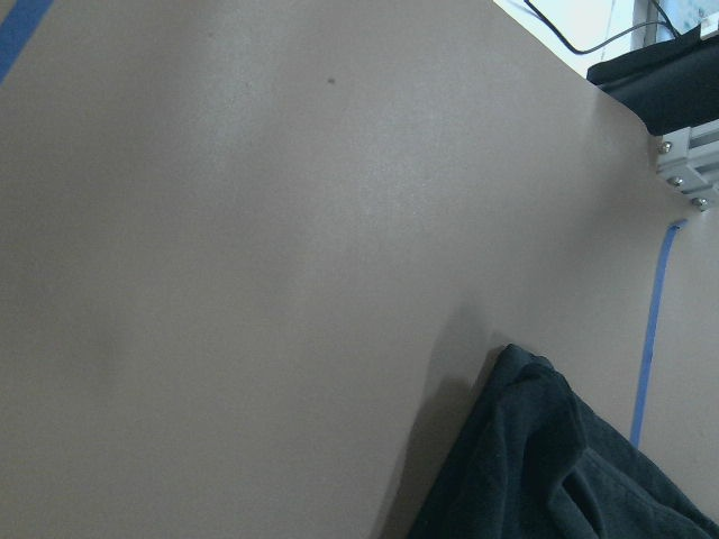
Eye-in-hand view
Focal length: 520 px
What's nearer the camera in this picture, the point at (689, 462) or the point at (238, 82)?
point at (238, 82)

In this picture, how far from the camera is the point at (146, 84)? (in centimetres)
22

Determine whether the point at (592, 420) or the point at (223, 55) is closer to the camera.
point at (223, 55)

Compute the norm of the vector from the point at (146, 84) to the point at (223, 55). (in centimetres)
4

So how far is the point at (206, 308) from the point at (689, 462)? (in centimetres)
36

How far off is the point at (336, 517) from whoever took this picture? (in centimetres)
24

